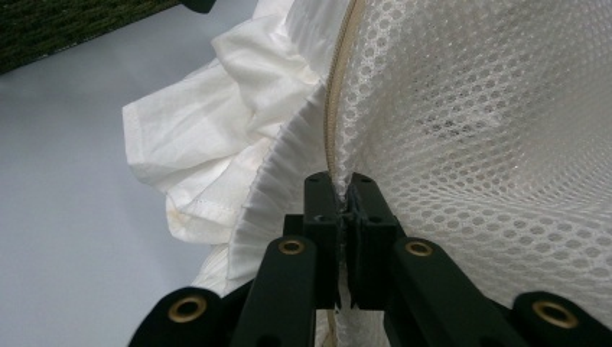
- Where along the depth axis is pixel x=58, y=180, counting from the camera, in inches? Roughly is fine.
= 9
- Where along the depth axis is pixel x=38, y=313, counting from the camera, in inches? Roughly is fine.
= 7
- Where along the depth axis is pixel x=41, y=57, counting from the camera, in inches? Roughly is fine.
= 12
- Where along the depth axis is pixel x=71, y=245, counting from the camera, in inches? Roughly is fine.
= 8
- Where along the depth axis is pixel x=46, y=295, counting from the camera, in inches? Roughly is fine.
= 7
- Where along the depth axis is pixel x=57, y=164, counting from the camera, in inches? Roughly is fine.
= 9
